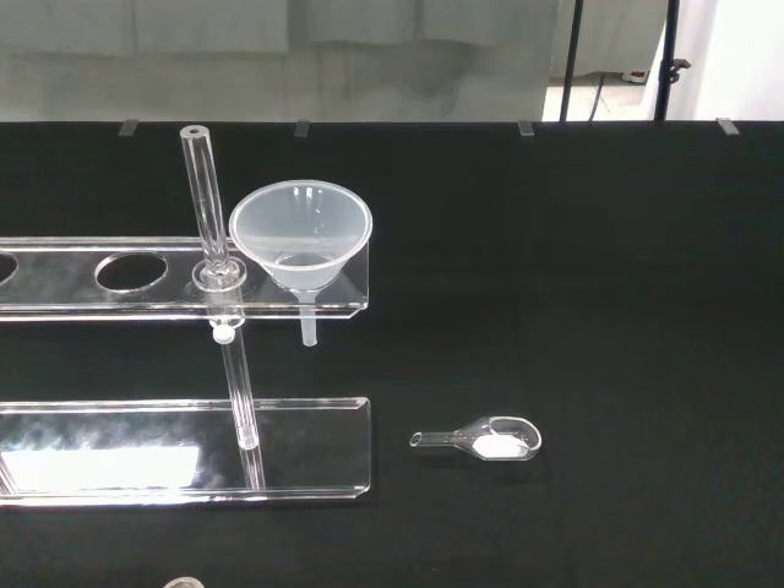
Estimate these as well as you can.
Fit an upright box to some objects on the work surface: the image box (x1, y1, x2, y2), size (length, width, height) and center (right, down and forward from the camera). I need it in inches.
- clear glass weighing scoop: [409, 417, 541, 461], [4.1, 1.1, 0.9], [2.7, 4.7, 24.1] in

